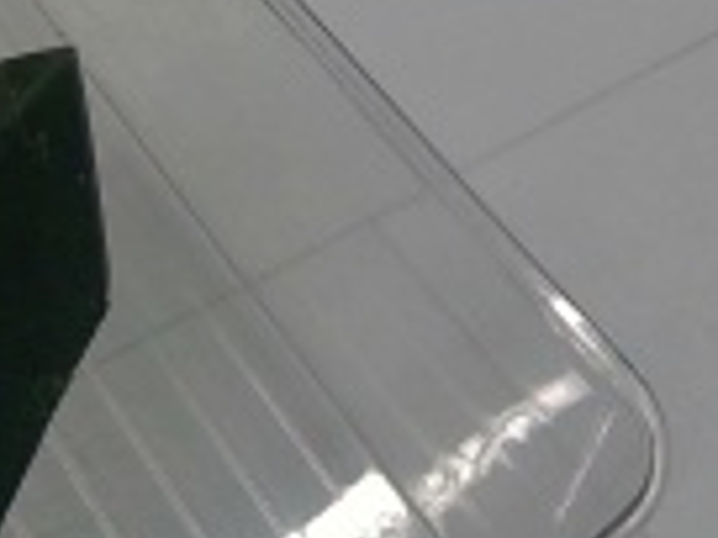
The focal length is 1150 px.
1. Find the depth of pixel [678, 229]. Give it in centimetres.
Roughly 21.3 centimetres.
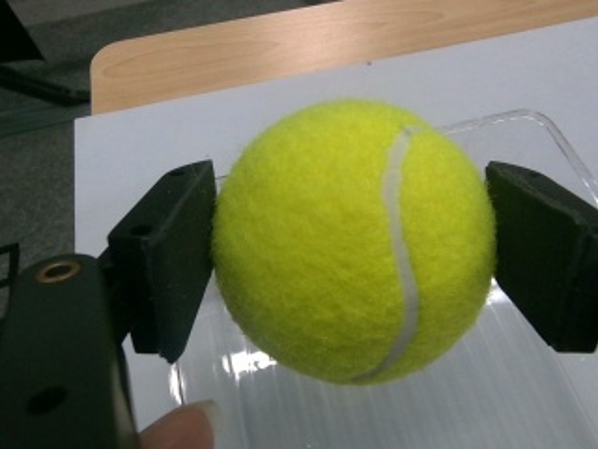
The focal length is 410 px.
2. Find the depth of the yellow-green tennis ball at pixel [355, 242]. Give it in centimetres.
Roughly 8.1 centimetres.
